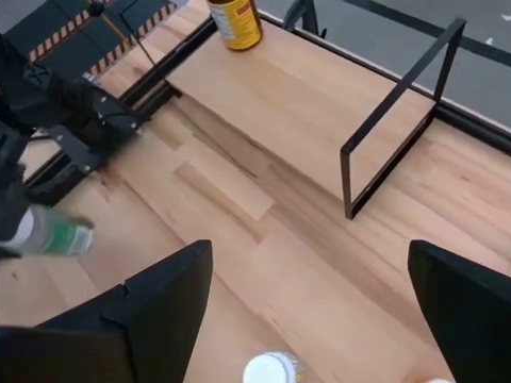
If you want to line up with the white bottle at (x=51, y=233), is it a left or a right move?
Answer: Left.
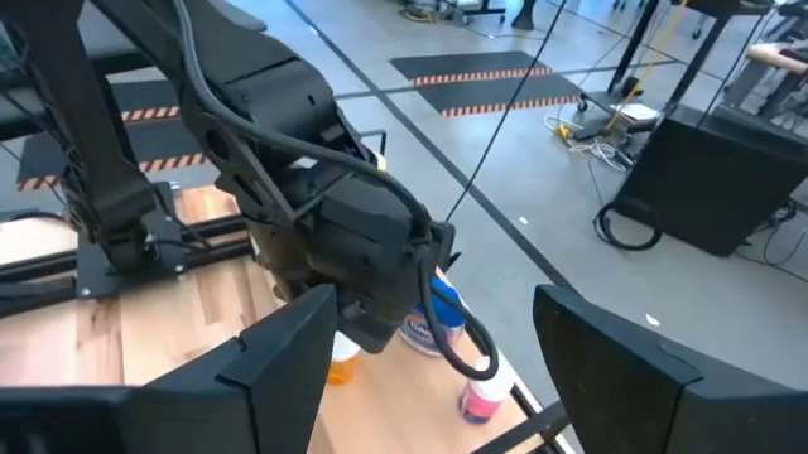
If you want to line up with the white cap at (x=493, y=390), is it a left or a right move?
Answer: Right.
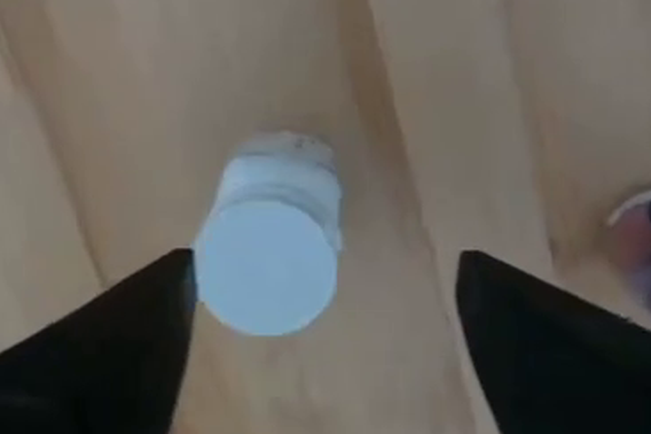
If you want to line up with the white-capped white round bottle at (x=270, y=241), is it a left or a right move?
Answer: Left.
